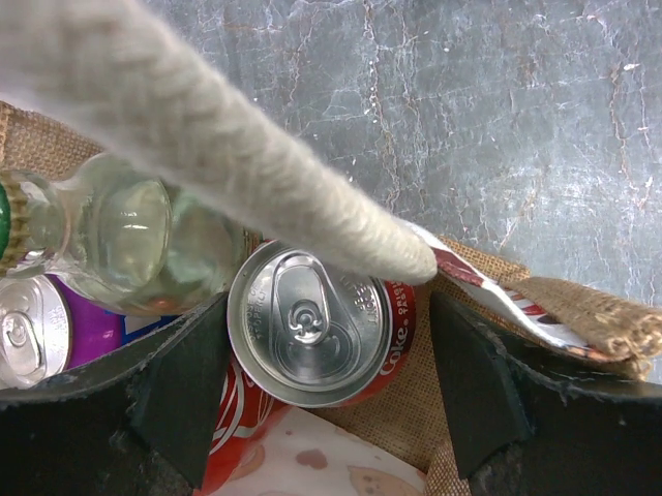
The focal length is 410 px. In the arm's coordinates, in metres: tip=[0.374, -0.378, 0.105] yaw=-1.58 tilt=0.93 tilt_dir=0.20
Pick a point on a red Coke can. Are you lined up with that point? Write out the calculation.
Red Coke can: pixel (310, 331)
Where the gripper would land, going straight down: (330, 299)
Offset right in the picture ≈ 0.002 m
Offset up in the picture ≈ -0.007 m
Picture right, in the arm's axes = (cos(yaw), sin(yaw)) = (cos(-1.58), sin(-1.58)) = (-0.009, -1.000)
Picture up, in the arm's axes = (-sin(yaw), cos(yaw)) = (1.000, -0.009)
Move = offset right · picture right + offset up · picture up = 0.002 · (-0.009, -1.000) + (-0.007) · (1.000, -0.009) = (-0.007, -0.002) m
Goal = tip + move = (0.374, -0.378) + (-0.007, -0.002) = (0.367, -0.380) m
Distance to move = √((-0.007)² + (-0.002)²) = 0.007 m
Lined up (within 0.02 m)? 0.007 < 0.02, so yes
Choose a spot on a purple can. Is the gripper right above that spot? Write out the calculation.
Purple can: pixel (41, 331)
Where the gripper would land, going straight down: (330, 299)
Offset right in the picture ≈ -0.105 m
Offset up in the picture ≈ -0.012 m
Picture right, in the arm's axes = (cos(yaw), sin(yaw)) = (cos(-1.58), sin(-1.58)) = (-0.009, -1.000)
Picture up, in the arm's axes = (-sin(yaw), cos(yaw)) = (1.000, -0.009)
Move = offset right · picture right + offset up · picture up = -0.105 · (-0.009, -1.000) + (-0.012) · (1.000, -0.009) = (-0.011, 0.105) m
Goal = tip + move = (0.374, -0.378) + (-0.011, 0.105) = (0.363, -0.273) m
Distance to move = √((-0.011)² + 0.105²) = 0.106 m
Lined up (within 0.02 m)? 0.106 ≥ 0.02, so no
